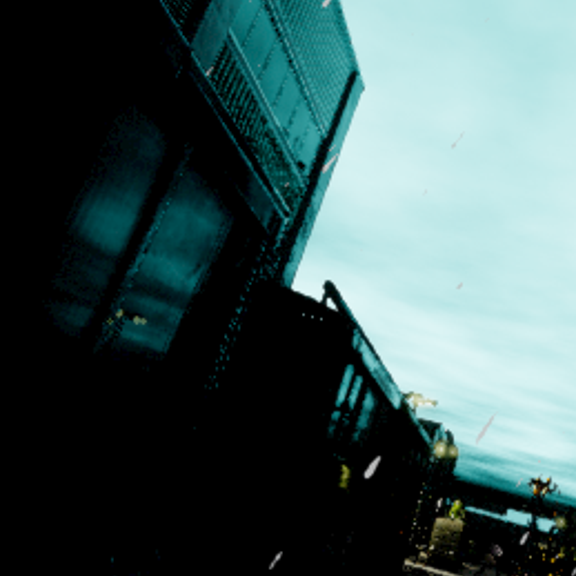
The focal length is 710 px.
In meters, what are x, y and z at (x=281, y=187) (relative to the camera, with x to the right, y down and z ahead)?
(-0.09, -2.68, 18.70)

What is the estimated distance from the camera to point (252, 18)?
15297mm

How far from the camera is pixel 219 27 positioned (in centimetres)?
1355

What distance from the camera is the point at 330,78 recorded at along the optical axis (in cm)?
1993

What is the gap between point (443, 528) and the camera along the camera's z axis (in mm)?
65340

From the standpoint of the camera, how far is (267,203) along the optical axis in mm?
4961

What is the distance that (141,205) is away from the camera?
3.74 metres

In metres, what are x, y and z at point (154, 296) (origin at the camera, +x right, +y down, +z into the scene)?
(-0.67, 0.02, 4.09)

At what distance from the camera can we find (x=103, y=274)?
3.62 meters

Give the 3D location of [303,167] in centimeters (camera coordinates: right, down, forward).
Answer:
(50, -346, 2012)

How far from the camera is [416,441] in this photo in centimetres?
1501

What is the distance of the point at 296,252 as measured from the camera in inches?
799
